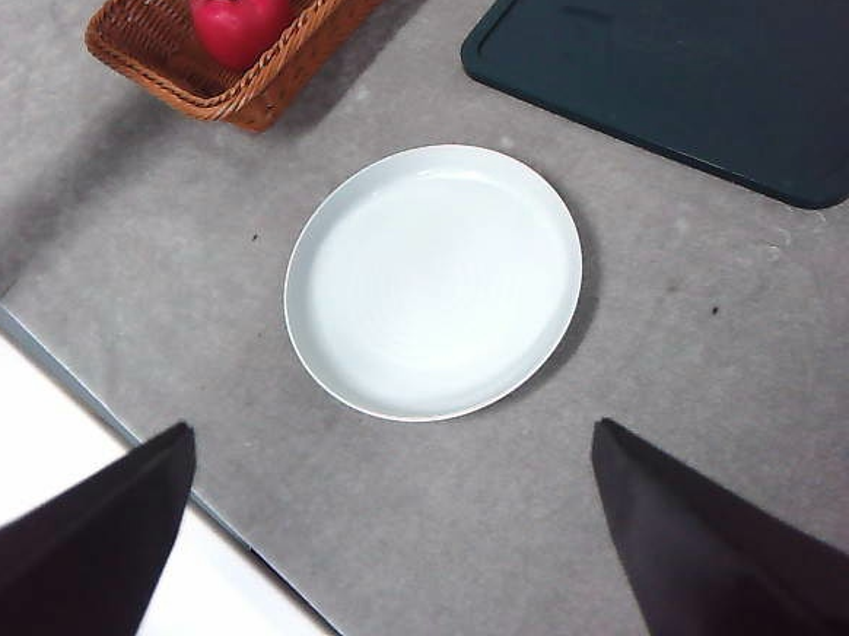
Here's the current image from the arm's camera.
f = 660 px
How far do the arm's fingertips sit from the white plate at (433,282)? I need it in inches.

11.5 inches

